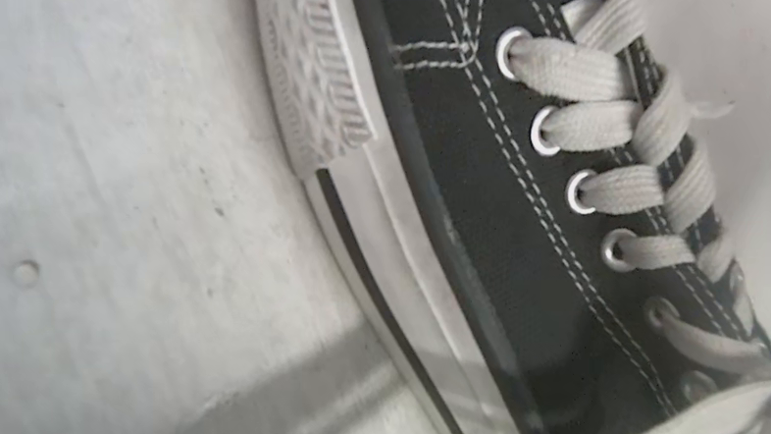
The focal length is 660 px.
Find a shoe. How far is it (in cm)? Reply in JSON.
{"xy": [485, 115], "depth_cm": 12.7}
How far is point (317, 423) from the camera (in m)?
0.126
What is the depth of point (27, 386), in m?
0.093
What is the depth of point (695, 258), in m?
0.151
